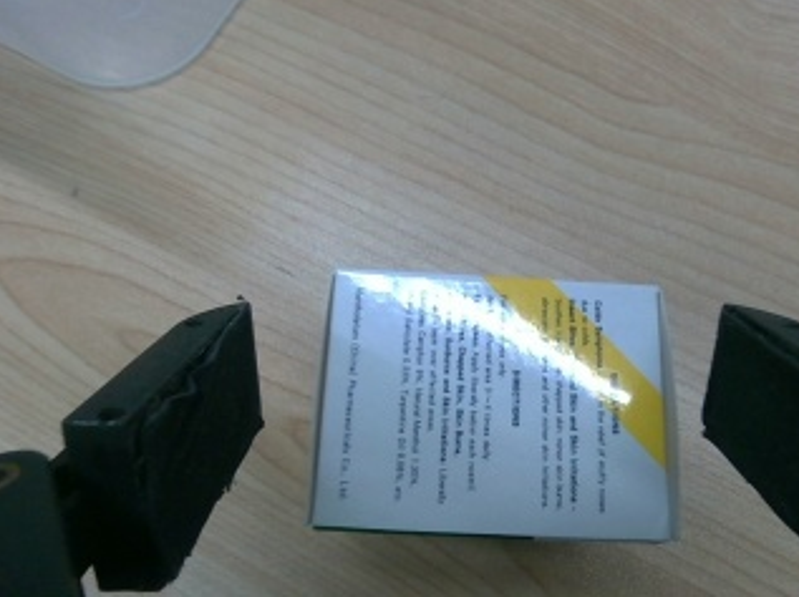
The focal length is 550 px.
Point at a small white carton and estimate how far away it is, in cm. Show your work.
Position in the image: (495, 426)
Edges: (320, 398), (670, 413)
Apparent size = √((670 - 320)² + (413 - 398)²) = 350 px
Real size ≈ 5.9 cm
Depth = focal length × real size / apparent size = 550 × 5.9 / 350 = 9.3 cm
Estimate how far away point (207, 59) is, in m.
0.159
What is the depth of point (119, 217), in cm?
14.5
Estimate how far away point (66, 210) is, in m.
0.145
